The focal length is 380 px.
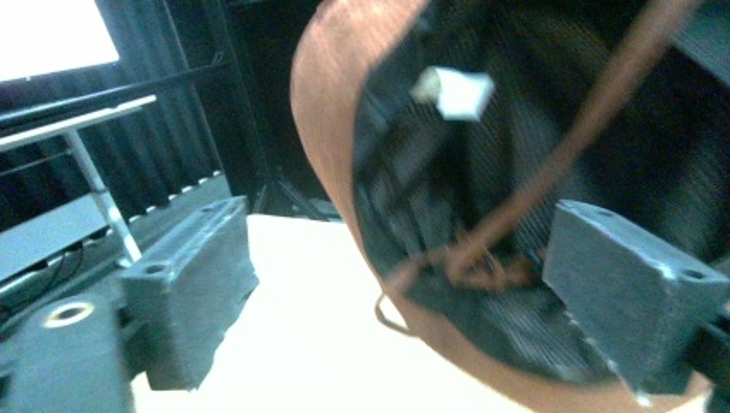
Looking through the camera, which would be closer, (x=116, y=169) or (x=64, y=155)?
(x=64, y=155)

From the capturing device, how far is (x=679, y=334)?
6.6 cm

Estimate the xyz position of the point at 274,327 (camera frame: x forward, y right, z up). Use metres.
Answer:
(0.412, -0.100, -0.134)

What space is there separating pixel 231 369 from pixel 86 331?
0.353 meters

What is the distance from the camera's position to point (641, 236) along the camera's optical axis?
7.9 cm

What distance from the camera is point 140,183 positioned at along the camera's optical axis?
2139 mm

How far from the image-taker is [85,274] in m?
1.711

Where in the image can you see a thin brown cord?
(551, 162)

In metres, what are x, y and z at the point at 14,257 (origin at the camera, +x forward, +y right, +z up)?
(1.367, -1.291, -0.186)

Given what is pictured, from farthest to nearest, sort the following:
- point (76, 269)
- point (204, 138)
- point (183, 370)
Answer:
point (204, 138) > point (76, 269) > point (183, 370)

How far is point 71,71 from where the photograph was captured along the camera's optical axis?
67.39 inches

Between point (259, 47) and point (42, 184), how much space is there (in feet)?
3.737

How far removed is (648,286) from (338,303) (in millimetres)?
386

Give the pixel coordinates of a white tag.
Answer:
[453, 93]

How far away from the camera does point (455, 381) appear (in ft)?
1.058

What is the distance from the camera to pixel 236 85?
1330 millimetres

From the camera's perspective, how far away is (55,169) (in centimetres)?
161.5

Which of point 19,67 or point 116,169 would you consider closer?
point 19,67

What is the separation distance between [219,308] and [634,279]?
8.6 centimetres
